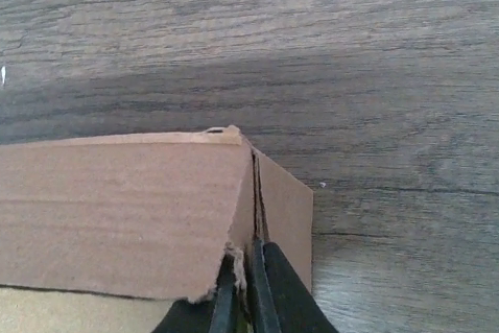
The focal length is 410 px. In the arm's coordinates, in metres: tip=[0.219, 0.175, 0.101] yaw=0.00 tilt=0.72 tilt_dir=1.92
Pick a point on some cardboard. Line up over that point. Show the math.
Cardboard: at (79, 236)
Where the gripper would land: (243, 268)
Gap right in the picture ≈ -0.034 m
Gap up in the picture ≈ 0.007 m
Picture right, in the arm's axes = (cos(yaw), sin(yaw)) = (cos(0.00), sin(0.00)) = (1.000, 0.000)
Picture up, in the arm's axes = (-sin(yaw), cos(yaw)) = (0.000, 1.000)
Move = gap right × picture right + gap up × picture up = -0.034 × (1.000, 0.000) + 0.007 × (0.000, 1.000) = (-0.034, 0.007) m
New position = tip + move = (0.219, 0.175) + (-0.034, 0.007) = (0.185, 0.182) m
Length of the move = √((-0.034)² + 0.007²) = 0.035 m
Lined up to begin with (within 0.02 m)? 0.035 ≥ 0.02, so no
